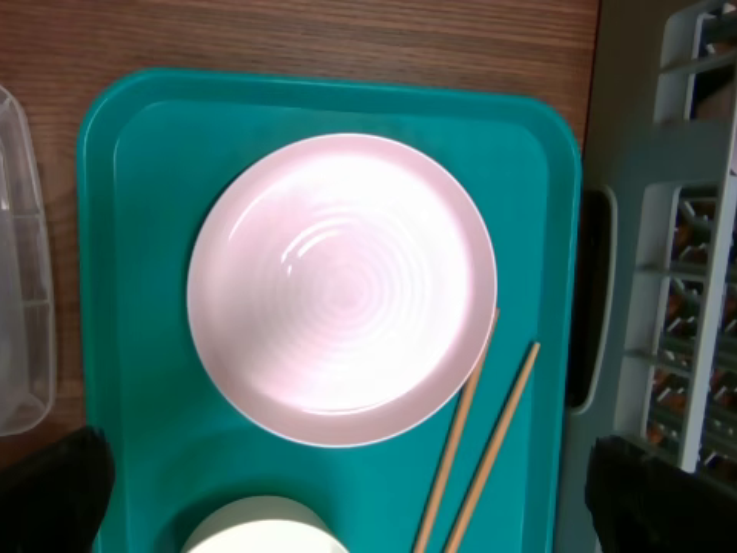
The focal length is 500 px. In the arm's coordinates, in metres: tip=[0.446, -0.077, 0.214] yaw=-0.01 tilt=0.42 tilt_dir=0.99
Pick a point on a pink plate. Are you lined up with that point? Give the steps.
Pink plate: pixel (341, 281)
Spot straight below the gripper: (266, 297)
Error right in the picture ≈ 0.046 m
Error up in the picture ≈ 0.008 m
Picture right, in the arm's axes = (cos(yaw), sin(yaw)) = (cos(-0.01), sin(-0.01)) = (1.000, -0.010)
Picture up, in the arm's axes = (-sin(yaw), cos(yaw)) = (0.010, 1.000)
Move = error right × picture right + error up × picture up = 0.046 × (1.000, -0.010) + 0.008 × (0.010, 1.000) = (0.046, 0.008) m
Target = tip + move = (0.446, -0.077) + (0.046, 0.008) = (0.492, -0.069) m
Distance to move = √(0.046² + 0.008²) = 0.047 m
Lined up (within 0.02 m)? 0.047 ≥ 0.02, so no
